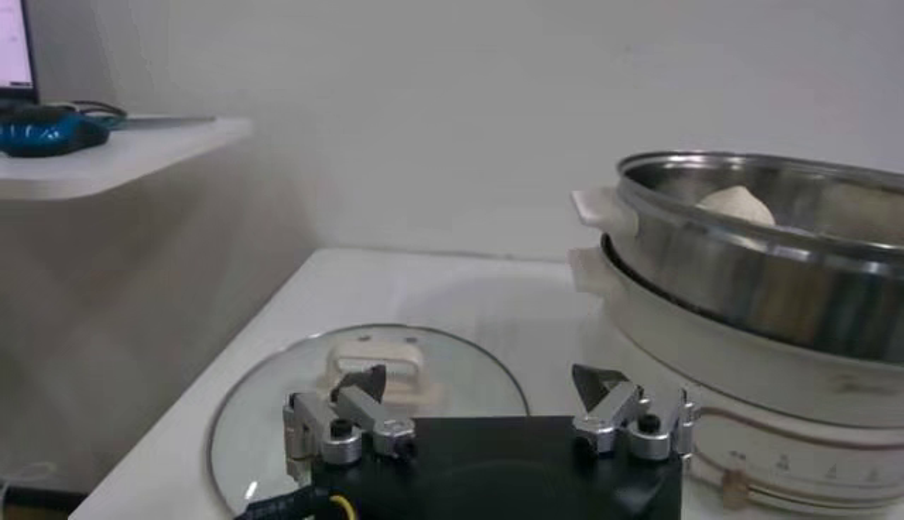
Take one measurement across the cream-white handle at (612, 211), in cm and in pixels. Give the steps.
True size ≈ 4.4 cm
Edge pixels: (577, 211), (633, 211)
Size in the image = 633 - 577 = 56 px
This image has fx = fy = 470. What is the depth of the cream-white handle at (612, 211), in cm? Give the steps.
Depth = focal length · true size / size in the image = 470 · 4.4 / 56 = 36.9 cm
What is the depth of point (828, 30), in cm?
60.2
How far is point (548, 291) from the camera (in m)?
0.663
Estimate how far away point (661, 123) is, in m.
0.665
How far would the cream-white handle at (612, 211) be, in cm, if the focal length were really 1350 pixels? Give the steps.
Depth = focal length · true size / size in the image = 1350 · 4.4 / 56 = 106.1 cm
